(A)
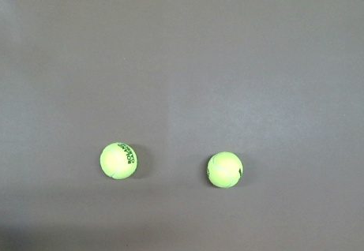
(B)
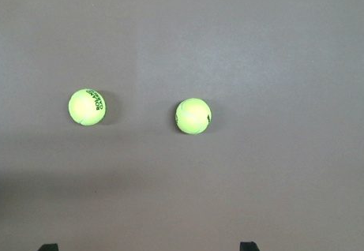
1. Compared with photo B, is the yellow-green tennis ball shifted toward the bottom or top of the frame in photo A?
bottom
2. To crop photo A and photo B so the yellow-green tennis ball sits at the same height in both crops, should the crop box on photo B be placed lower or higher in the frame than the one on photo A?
higher
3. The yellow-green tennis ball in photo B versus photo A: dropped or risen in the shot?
risen
